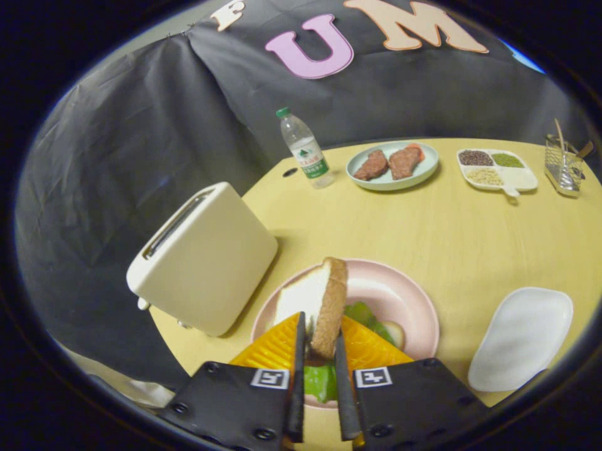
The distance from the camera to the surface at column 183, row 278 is 0.223 metres.
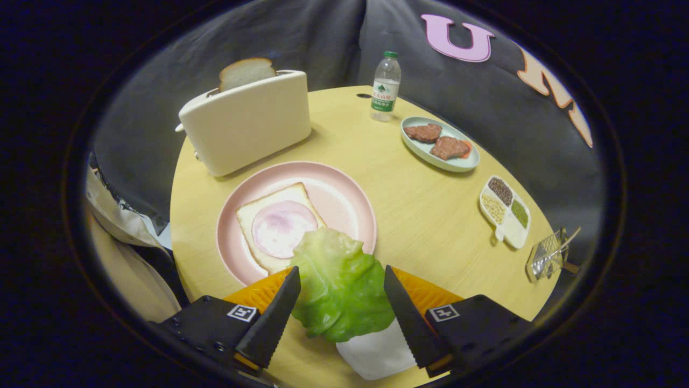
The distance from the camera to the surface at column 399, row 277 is 0.116 metres.
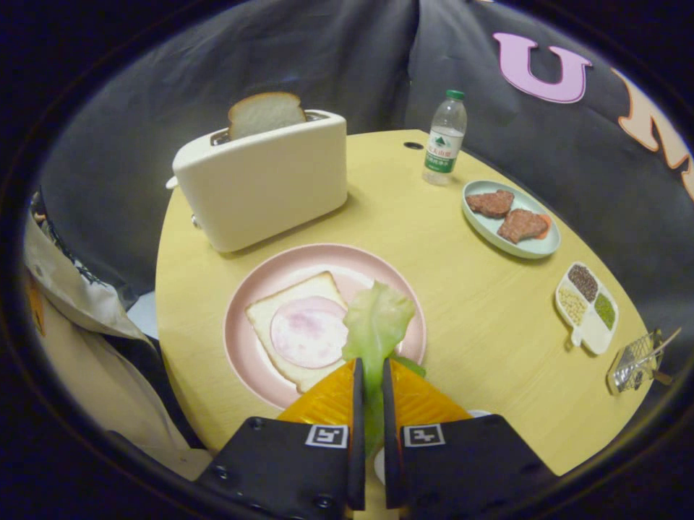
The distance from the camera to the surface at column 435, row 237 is 0.327 metres.
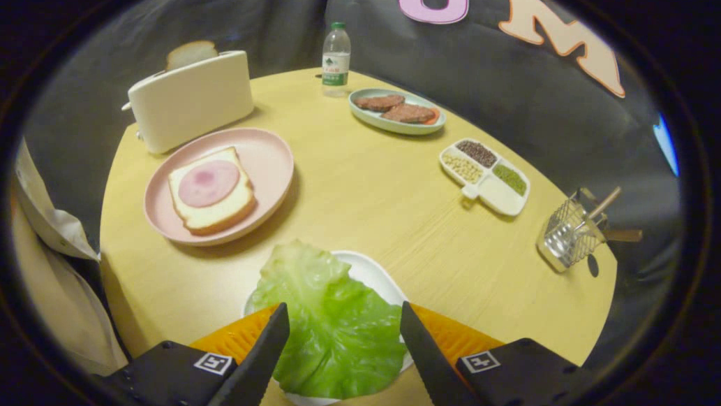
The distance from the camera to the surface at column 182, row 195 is 0.210 metres.
